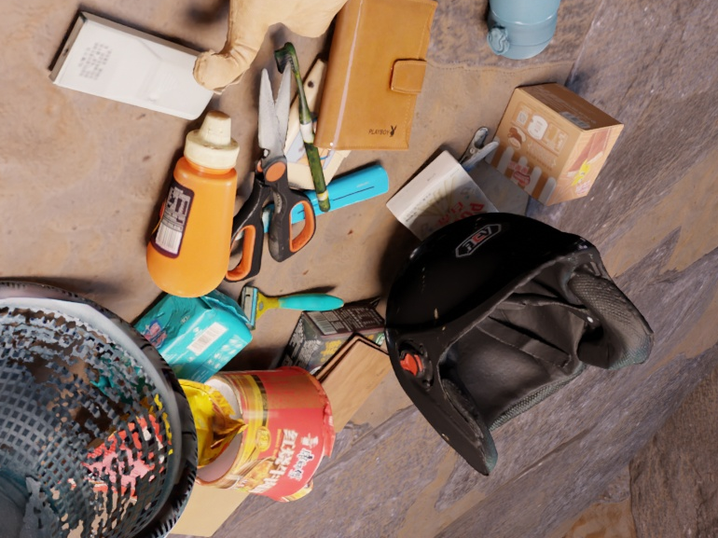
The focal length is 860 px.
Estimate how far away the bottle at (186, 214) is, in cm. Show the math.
Edges: (213, 110), (183, 297)
Physical size parallel to the image plane ≈ 14.8 cm
Apparent size = √((213 − 183)² + (297 − 110)²) = 189 px
Depth = focal length × physical size / apparent size = 860 × 14.8 / 189 = 67.3 cm
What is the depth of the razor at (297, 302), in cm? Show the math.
Edges: (248, 324), (343, 300)
Physical size parallel to the image plane ≈ 9.8 cm
Apparent size = √((343 − 248)² + (324 − 300)²) = 98 px
Depth = focal length × physical size / apparent size = 860 × 9.8 / 98 = 86.0 cm
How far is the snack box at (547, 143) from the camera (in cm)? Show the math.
Edges: (502, 115), (600, 171)
Physical size parallel to the image plane ≈ 12.1 cm
Apparent size = √((600 − 502)² + (171 − 115)²) = 113 px
Depth = focal length × physical size / apparent size = 860 × 12.1 / 113 = 92.1 cm
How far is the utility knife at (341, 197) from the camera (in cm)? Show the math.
Edges: (262, 221), (388, 175)
Physical size parallel to the image plane ≈ 12.3 cm
Apparent size = √((388 − 262)² + (221 − 175)²) = 134 px
Depth = focal length × physical size / apparent size = 860 × 12.3 / 134 = 78.9 cm
